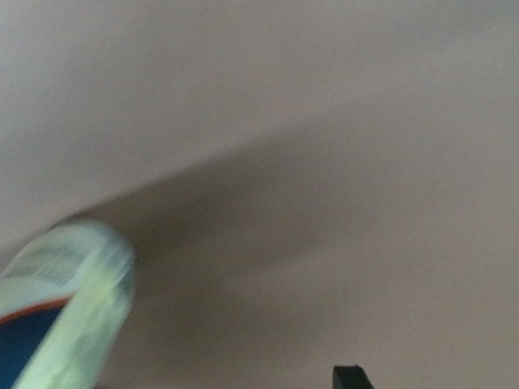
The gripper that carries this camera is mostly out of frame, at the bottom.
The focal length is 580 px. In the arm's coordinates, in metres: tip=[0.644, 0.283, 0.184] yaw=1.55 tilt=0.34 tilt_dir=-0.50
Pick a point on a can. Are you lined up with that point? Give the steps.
Can: at (43, 358)
Going straight down, the gripper lands at: (231, 141)
Gap right in the image ≈ -0.073 m
Gap up in the image ≈ -0.064 m
Image right, in the arm's axes = (cos(yaw), sin(yaw)) = (cos(1.55), sin(1.55)) = (0.021, 1.000)
Image up, in the arm's axes = (-sin(yaw), cos(yaw)) = (-1.000, 0.021)
Move = gap right × image right + gap up × image up = -0.073 × (0.021, 1.000) + (-0.064) × (-1.000, 0.021) = (0.062, -0.074) m
Target = tip + move = (0.644, 0.283) + (0.062, -0.074) = (0.706, 0.209) m
Length of the move = √(0.062² + (-0.074)²) = 0.097 m
Lined up (within 0.02 m)? 0.097 ≥ 0.02, so no
